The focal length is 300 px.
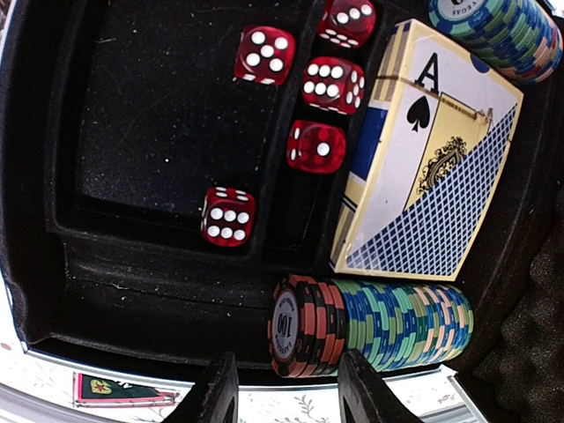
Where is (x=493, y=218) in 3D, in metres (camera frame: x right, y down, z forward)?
(0.092, 0.004, 0.109)

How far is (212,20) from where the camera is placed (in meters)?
0.085

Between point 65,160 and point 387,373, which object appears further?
point 387,373

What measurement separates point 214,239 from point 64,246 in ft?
0.211

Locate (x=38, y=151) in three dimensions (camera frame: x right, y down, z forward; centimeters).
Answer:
(-7.5, -1.8, 6.9)

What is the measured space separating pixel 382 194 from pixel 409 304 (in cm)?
4.7

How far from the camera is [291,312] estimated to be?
0.332ft

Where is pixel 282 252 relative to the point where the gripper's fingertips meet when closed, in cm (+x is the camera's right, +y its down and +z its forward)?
(-0.2, -3.6, 1.9)

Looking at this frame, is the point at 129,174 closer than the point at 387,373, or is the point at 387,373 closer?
the point at 129,174

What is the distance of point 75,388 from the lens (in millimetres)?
121

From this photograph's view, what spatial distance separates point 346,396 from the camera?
81mm

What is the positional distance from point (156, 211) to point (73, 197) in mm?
33

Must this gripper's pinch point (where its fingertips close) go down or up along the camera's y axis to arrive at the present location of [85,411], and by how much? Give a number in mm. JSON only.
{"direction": "down", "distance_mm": 74}

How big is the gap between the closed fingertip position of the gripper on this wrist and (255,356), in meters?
0.023

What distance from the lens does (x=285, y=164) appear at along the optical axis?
0.347ft

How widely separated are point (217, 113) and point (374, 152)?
0.053 metres

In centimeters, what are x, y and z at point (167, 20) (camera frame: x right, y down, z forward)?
(-3.8, -6.3, 8.1)

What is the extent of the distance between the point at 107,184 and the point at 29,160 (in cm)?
3.1

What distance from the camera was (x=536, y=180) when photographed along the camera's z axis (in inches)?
3.87

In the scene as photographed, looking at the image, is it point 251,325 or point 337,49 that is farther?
point 251,325

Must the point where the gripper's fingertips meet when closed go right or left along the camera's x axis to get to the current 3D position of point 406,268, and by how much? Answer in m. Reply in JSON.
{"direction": "right", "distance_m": 0.047}

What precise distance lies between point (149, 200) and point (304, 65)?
70 millimetres

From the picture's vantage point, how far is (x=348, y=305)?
0.098 meters

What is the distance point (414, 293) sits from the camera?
0.113 m

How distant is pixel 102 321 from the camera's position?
9.8 centimetres
